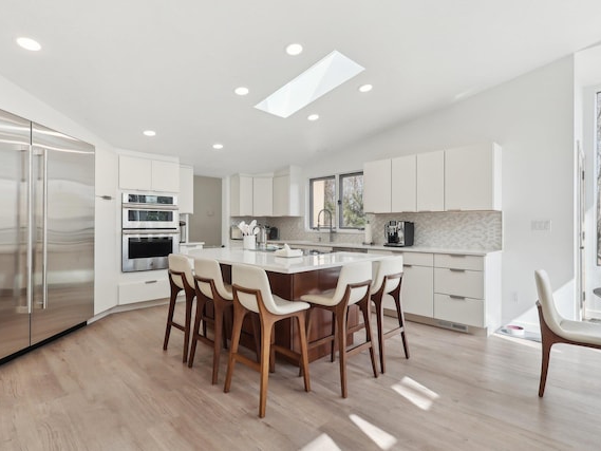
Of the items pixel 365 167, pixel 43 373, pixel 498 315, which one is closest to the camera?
pixel 43 373

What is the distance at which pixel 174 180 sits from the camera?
4893 mm

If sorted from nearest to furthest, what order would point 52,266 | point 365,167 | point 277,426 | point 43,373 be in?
point 277,426 → point 43,373 → point 52,266 → point 365,167

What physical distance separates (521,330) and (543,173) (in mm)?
1718

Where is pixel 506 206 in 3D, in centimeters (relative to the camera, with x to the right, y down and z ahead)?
(239, -22, 384)

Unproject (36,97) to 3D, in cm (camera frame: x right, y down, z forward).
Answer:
(-243, -118, 302)

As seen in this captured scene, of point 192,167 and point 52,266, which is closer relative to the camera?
point 52,266

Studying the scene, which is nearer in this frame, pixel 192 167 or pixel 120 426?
pixel 120 426

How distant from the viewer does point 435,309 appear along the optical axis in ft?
12.4

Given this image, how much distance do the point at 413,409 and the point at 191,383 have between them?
5.07ft

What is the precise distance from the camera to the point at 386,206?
450cm

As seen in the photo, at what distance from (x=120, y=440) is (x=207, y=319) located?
1.13m

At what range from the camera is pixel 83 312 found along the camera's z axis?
11.9ft

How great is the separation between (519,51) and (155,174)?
4562mm

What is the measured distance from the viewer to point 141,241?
449cm

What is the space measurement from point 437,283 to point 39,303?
4006 millimetres

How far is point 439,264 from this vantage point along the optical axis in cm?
375

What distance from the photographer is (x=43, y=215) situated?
9.85 feet

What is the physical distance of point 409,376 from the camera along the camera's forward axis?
2.53m

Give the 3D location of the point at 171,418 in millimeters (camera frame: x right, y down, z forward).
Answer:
(-774, 1160, 1976)

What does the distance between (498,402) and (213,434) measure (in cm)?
180

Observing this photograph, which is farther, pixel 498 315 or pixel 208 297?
pixel 498 315

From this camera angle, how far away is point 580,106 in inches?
149
